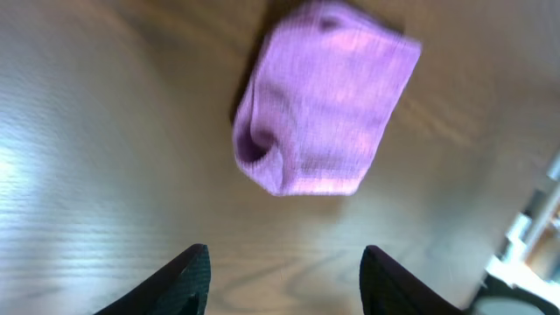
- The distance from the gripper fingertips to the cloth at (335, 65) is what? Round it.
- approx. 17cm
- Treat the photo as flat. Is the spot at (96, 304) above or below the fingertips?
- below
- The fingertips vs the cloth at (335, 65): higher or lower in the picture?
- lower
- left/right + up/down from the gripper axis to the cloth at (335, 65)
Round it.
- 4cm to the right; 4cm up
